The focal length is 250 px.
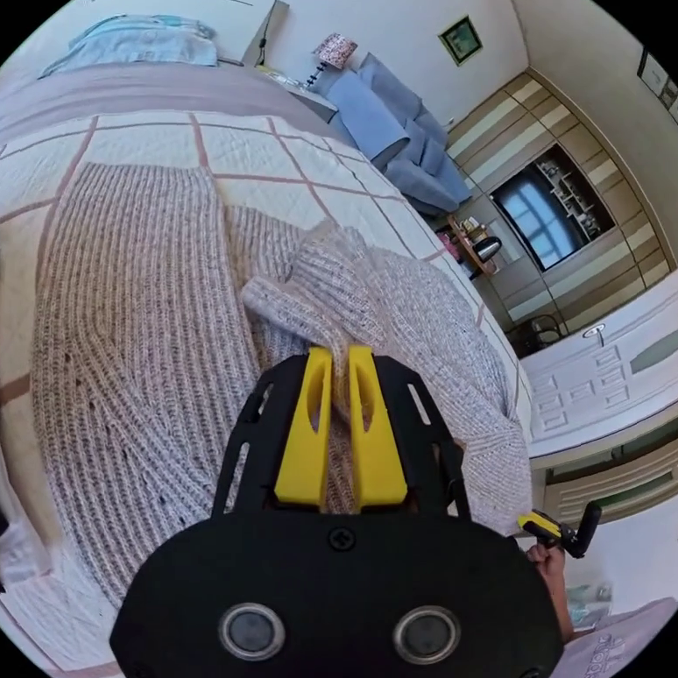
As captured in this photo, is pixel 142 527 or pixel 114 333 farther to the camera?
pixel 114 333

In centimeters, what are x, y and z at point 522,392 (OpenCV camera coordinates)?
(50.4, 14.0, 55.6)

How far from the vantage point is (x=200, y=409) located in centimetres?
13.4

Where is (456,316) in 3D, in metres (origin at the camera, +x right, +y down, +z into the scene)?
(0.230, -0.045, 0.451)

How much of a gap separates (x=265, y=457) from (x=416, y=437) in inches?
1.93

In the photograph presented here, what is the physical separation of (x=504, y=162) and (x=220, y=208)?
4014mm

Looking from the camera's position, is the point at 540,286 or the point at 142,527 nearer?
the point at 142,527

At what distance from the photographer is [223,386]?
0.151 m

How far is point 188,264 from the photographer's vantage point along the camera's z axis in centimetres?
17.0

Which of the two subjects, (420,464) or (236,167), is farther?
(236,167)

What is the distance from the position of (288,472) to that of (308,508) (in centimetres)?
1.2

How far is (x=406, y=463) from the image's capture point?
0.221 feet

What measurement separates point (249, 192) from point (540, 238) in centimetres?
381.5

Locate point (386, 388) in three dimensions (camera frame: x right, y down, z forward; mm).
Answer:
(19, 19, 96)

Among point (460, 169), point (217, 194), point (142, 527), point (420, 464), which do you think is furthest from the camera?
point (460, 169)

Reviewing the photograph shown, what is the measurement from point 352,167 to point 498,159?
353.3 centimetres

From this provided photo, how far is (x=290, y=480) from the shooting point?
63 mm

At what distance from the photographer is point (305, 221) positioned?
0.332 meters

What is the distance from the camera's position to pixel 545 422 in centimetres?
163.1

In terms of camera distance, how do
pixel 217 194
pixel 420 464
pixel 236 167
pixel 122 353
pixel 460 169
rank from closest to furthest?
pixel 420 464, pixel 122 353, pixel 217 194, pixel 236 167, pixel 460 169

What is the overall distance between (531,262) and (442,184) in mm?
1586

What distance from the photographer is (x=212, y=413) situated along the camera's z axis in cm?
13.9

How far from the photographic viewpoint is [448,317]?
0.434 metres
